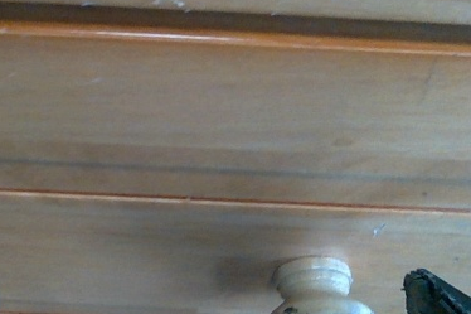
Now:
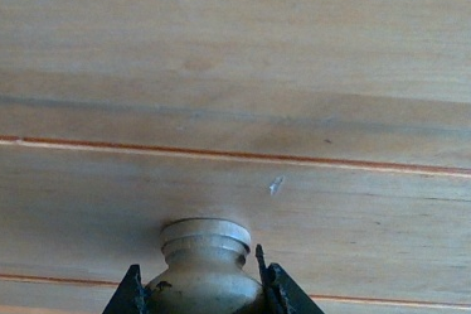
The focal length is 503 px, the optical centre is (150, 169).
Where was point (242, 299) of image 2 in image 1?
moved
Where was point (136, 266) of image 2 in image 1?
on the gripper
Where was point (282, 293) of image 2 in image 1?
on the gripper
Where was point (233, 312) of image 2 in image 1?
moved
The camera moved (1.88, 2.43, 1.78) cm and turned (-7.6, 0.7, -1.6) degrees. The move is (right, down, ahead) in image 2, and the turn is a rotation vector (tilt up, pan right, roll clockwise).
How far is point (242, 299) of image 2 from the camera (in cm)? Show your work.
Match in image 1: it moved, so can't triangulate
Estimated depth ≈ 8.7 cm
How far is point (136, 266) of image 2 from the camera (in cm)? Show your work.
Match in image 1: it moves with the camera, so can't triangulate
Estimated depth ≈ 9.3 cm
